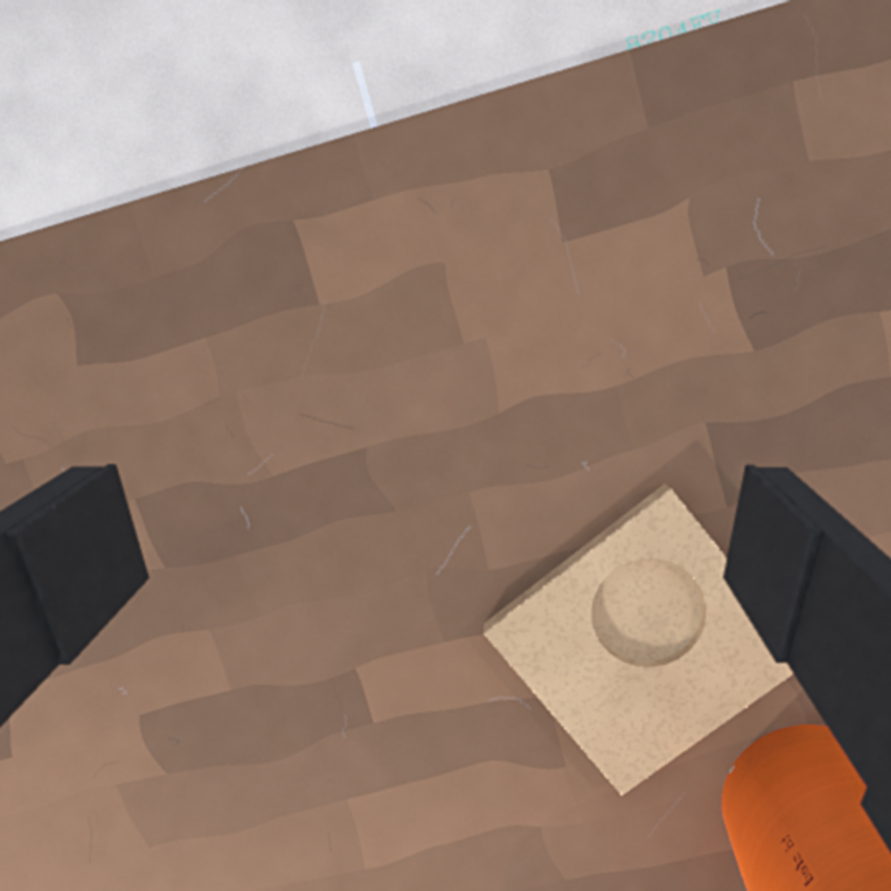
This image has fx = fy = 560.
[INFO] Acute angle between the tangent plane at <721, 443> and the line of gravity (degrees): 90
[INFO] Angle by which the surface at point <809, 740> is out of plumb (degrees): 6
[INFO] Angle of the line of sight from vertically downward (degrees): 10
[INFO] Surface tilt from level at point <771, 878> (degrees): 88
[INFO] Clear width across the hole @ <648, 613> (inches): 1.7
